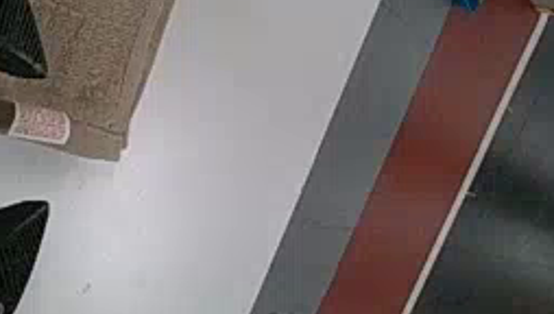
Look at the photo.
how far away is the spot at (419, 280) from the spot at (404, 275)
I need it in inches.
Estimated: 7.8 inches.

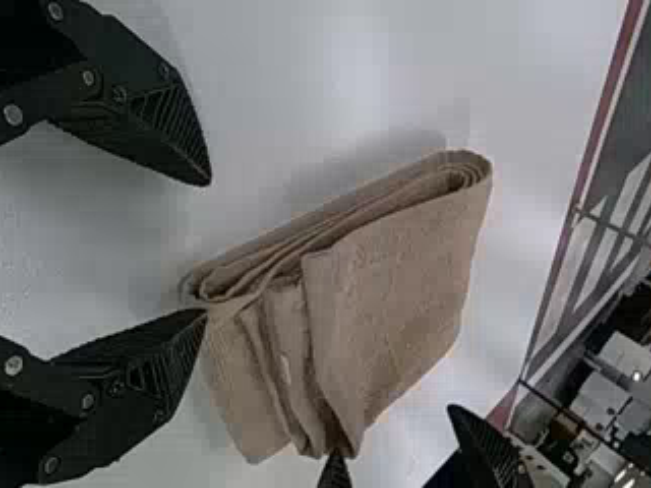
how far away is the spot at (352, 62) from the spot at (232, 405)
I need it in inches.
Estimated: 8.1 inches.

